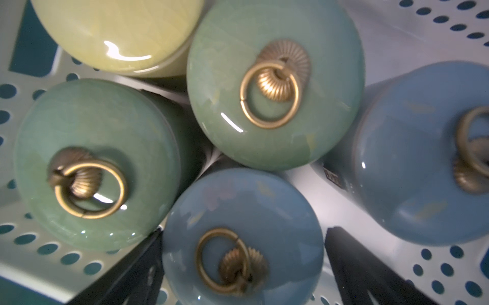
From the camera's view, which side of the blue canister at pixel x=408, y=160, left or right, is nearer to the gripper? Answer in JSON.
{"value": "left"}

If you kept only the pixel columns with index above width / 2, would the part of the white basket at pixel x=406, y=41 still be visible? Answer in JSON.
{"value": "yes"}

Would cropping away the left half of this picture keep the blue canister in view? Answer in JSON.
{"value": "yes"}

For a narrow frame that holds only half the photo, right or left, which half should go in so the part of the white basket at pixel x=406, y=41 is included? Answer in JSON.
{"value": "right"}

